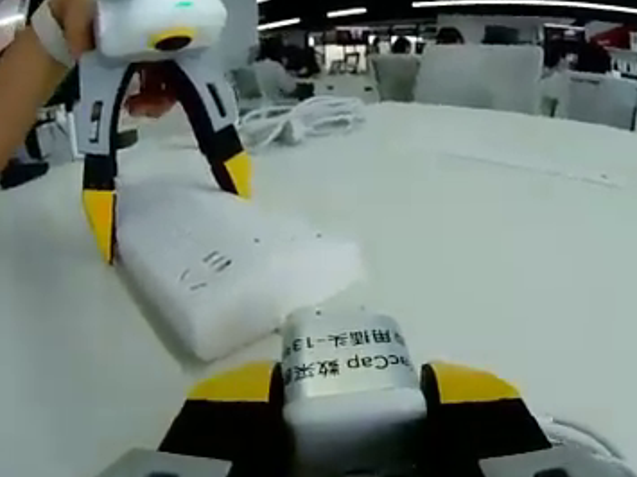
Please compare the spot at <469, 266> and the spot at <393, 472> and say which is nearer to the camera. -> the spot at <393, 472>
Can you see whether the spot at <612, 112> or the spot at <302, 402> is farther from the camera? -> the spot at <612, 112>
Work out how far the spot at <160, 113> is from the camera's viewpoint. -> 25.5 cm
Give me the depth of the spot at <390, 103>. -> 102.3 cm
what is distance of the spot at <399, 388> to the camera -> 8.8 cm
